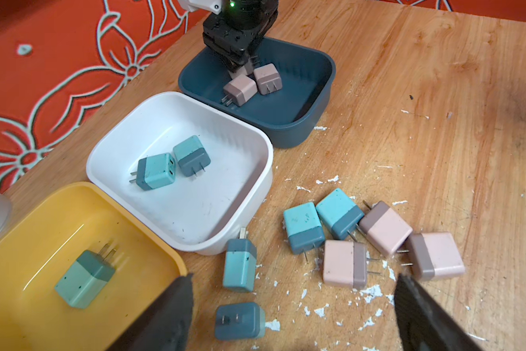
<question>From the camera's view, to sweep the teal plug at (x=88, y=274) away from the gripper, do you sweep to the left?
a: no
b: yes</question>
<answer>b</answer>
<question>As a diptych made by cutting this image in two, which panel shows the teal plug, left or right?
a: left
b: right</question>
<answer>a</answer>
